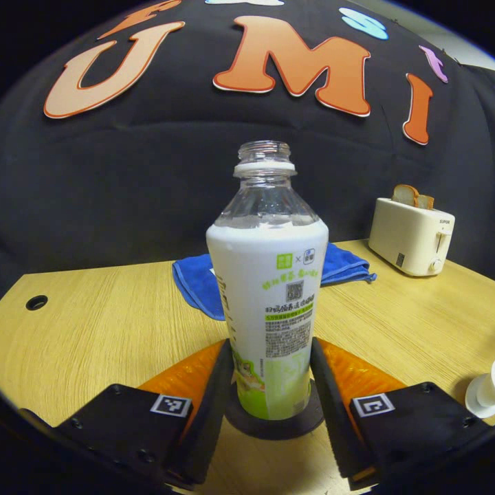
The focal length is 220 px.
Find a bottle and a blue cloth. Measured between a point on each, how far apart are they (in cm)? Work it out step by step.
Bottle: pixel (268, 232), depth ~ 8.9 cm
Blue cloth: pixel (344, 269), depth ~ 42.6 cm
Offset across the image ~ 16.1 cm
Depth offset = 42.6 - 8.9 = 33.7 cm
Distance = sqrt(offset across the image**2 + depth offset**2) = sqrt(16.1**2 + 33.7**2) = 37.3 cm
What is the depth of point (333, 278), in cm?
40.5
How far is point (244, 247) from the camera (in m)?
0.090
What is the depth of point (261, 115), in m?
0.375
